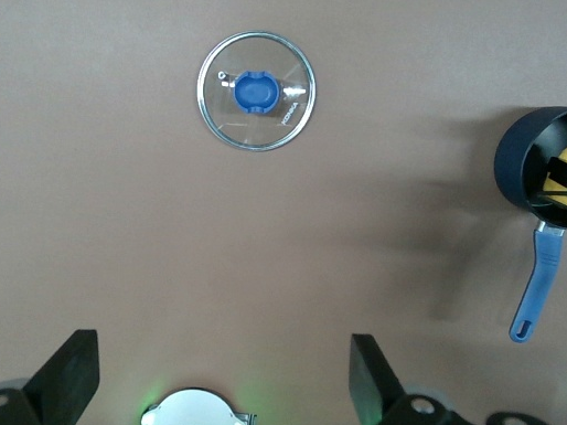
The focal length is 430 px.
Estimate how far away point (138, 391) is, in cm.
75.4
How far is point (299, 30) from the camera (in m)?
0.611
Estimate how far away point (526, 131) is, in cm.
58.3
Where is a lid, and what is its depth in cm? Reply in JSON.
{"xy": [256, 93], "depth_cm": 57.5}
